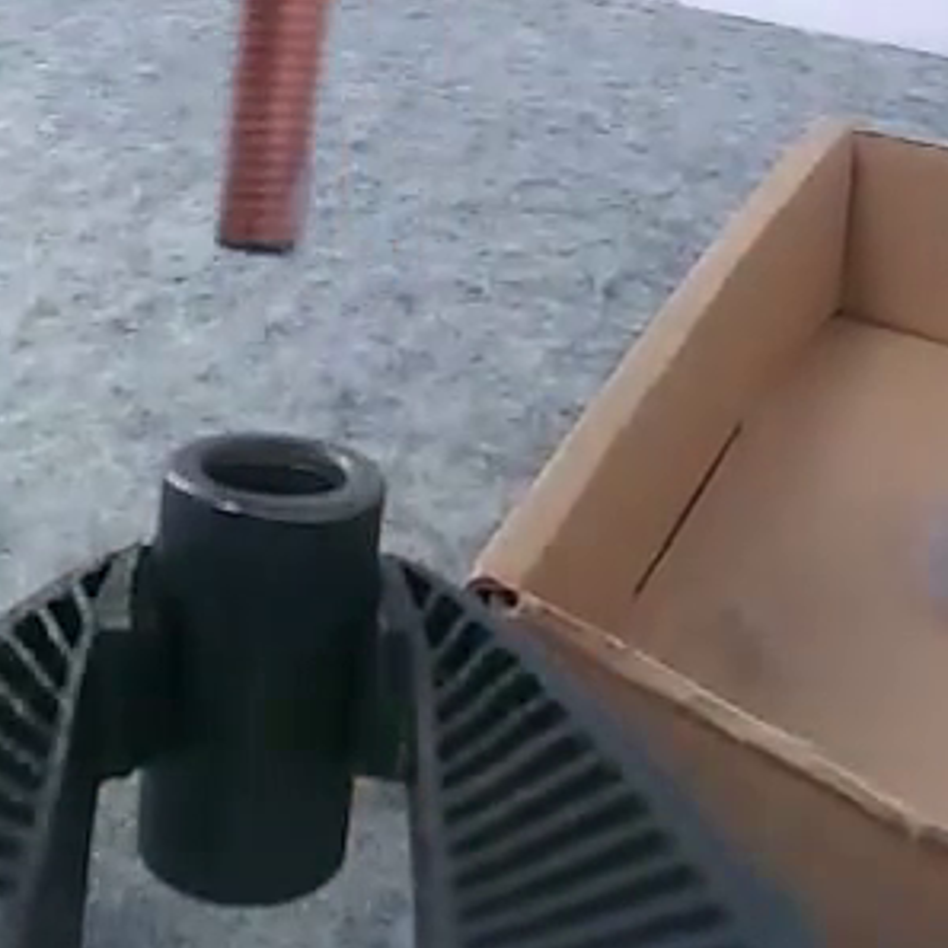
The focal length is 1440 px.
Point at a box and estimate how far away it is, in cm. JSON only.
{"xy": [700, 480], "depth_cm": 23.1}
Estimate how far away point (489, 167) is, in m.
0.33
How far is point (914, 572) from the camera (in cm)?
21.8
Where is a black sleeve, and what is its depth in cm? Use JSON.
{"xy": [263, 646], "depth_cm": 11.0}
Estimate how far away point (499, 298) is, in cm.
28.8
